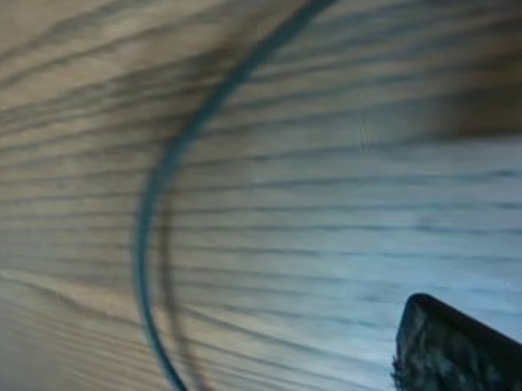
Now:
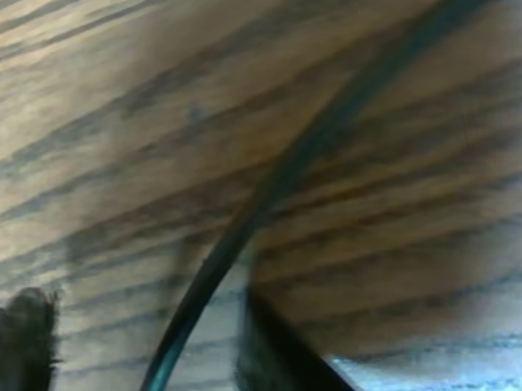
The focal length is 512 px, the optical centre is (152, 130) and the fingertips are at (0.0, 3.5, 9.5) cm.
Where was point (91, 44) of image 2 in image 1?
out of view
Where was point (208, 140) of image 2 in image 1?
[243, 14]
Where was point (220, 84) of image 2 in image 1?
out of view
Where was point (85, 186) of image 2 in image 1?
[149, 37]
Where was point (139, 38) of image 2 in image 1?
out of view
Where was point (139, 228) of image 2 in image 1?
[183, 73]
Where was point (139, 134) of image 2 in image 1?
[193, 3]
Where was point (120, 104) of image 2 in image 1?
out of view
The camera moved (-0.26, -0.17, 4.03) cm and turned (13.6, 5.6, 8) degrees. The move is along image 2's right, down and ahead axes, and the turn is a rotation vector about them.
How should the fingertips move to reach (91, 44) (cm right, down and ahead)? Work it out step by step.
In image 1: out of view, so can't triangulate
Estimated depth ≈ 9.8 cm
Right of the camera = (x − centre x) × depth ÷ focal length = (91 − 152) × 9.8 ÷ 512 = -1.2 cm
Down from the camera = (y − centre y) × depth ÷ focal length = (44 − 130) × 9.8 ÷ 512 = -1.6 cm
From the fingertips = (right, down, depth) − fingertips = (-1.2, -1.6, 9.8) − (0.0, 3.5, 9.5) = (-1.2, -5.1, 0.3) cm
Is that point where the fingertips would close? no
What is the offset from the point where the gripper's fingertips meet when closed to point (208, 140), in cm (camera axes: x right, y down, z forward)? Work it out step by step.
In image 1: (243, 14)
Lens distortion: small
Corrected for the turn = (243, 14) rotated by (-13.6, -5.6, -8) degrees = (182, 130)
Parallax in x = 182 − 208 = -26 px
Pixels from centre = 182 − 152 = 30 px
Depth = (focal length × move right − pixels from centre × move ahead) ÷ parallax = (512 × (-0.26) − 30 × 4.03) ÷ (-26) = (-133.12 − 120.9) ÷ (-26) = -254.02 ÷ (-26) = 9.8 cm
Right of the camera = (x − centre x) × depth ÷ focal length = (208 − 152) × 9.8 ÷ 512 = 1.1 cm
Down from the camera = (y − centre y) × depth ÷ focal length = (140 − 130) × 9.8 ÷ 512 = 0.2 cm
From the fingertips = (right, down, depth) − fingertips = (1.1, 0.2, 9.8) − (0.0, 3.5, 9.5) = (1.1, -3.3, 0.3) cm
Is that point where the fingertips would close? no
